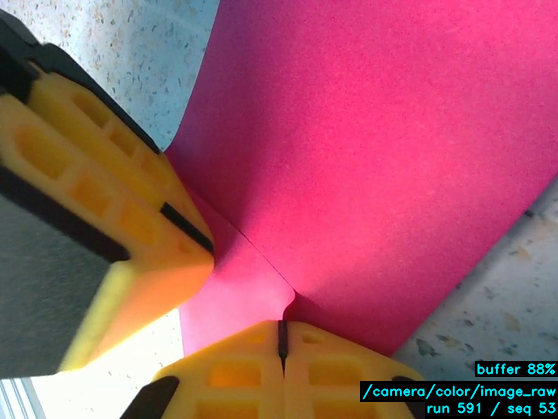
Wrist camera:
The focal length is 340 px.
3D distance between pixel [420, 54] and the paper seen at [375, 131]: 17 millimeters
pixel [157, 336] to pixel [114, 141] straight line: 81 millimeters
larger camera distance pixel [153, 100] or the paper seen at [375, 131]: pixel [153, 100]
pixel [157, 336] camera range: 136 millimeters
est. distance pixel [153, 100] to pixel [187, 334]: 86 millimeters
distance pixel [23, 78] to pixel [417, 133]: 85 millimeters
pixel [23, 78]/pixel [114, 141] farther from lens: pixel [114, 141]
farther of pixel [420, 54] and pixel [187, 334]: pixel [187, 334]
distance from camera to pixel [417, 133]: 70 millimeters
